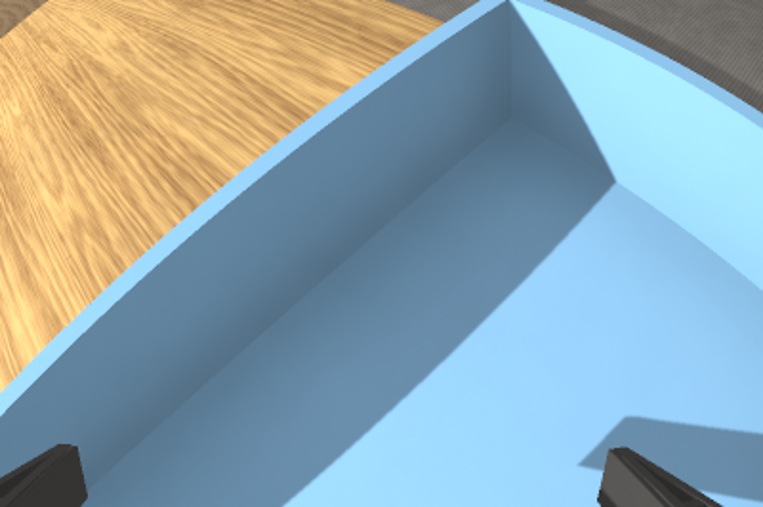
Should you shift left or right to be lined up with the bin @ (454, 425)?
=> right
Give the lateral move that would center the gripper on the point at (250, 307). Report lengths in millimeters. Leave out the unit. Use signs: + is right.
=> -30
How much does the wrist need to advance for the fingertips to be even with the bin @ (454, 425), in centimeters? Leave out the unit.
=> 5.4
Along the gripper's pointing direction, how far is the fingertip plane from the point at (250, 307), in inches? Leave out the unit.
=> 3.0
